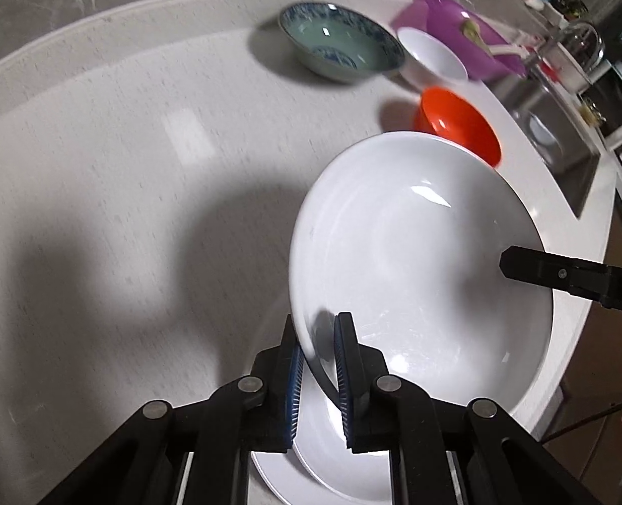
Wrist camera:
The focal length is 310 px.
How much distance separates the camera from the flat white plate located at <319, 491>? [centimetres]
~16.9 cm.
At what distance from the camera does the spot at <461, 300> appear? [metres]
~0.151 m.
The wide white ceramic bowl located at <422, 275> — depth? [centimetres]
~14.8 cm.
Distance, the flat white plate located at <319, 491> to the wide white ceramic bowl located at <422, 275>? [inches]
~6.5 in.
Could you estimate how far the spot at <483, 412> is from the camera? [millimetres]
~60 mm.
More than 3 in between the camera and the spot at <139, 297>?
Yes.
